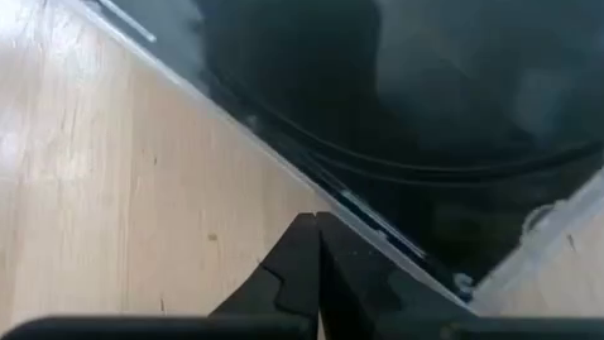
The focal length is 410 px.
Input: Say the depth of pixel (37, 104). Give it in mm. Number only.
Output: 162
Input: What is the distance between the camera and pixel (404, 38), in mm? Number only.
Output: 135
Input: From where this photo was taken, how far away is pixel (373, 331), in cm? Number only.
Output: 6.2
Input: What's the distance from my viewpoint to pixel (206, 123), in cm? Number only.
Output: 15.1
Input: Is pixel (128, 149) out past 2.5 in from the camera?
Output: yes
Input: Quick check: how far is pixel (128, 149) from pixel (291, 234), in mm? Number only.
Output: 89
